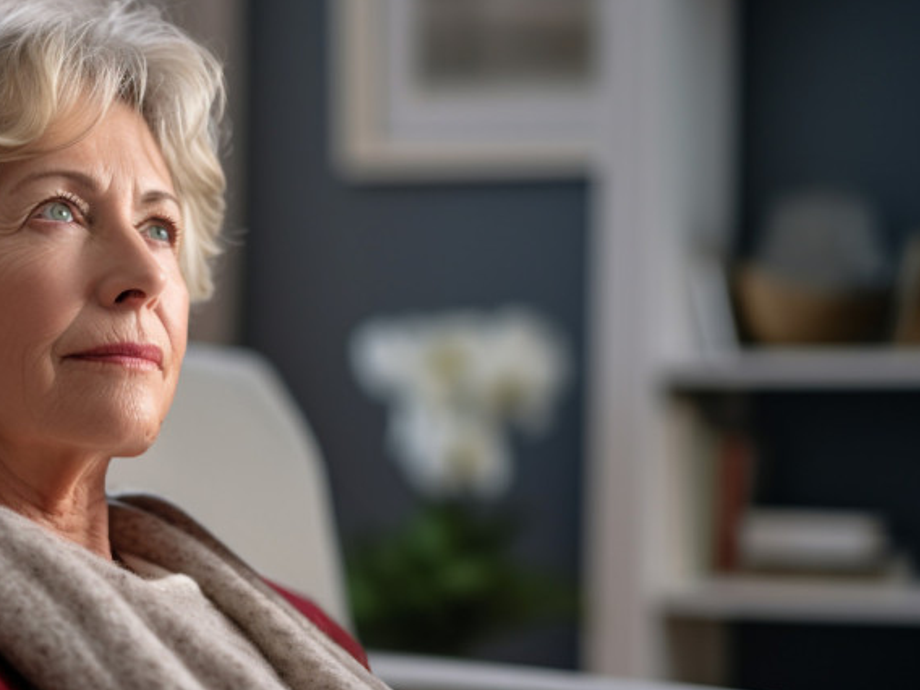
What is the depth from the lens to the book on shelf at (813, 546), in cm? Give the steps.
Opposite edges: (735, 550), (904, 555)
Physical span across the view ~ 29.2 cm
Span in pixels = sqrt((904 - 735)**2 + (555 - 550)**2) = 169 px
Focal length ~ 1540 px
Depth = focal length * physical span / span in pixels = 1540 * 29.2 / 169 = 266.1 cm
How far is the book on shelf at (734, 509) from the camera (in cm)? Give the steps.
Opposite edges: (739, 431), (728, 571)
Physical span across the view ~ 25.0 cm
Span in pixels = sqrt((739 - 728)**2 + (571 - 431)**2) = 140 px
Depth = focal length * physical span / span in pixels = 1540 * 25.0 / 140 = 275.0 cm
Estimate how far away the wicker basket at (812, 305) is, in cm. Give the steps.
Opposite edges: (735, 299), (885, 326)
Physical span across the view ~ 26.5 cm
Span in pixels = sqrt((885 - 735)**2 + (326 - 299)**2) = 152 px
Depth = focal length * physical span / span in pixels = 1540 * 26.5 / 152 = 268.5 cm
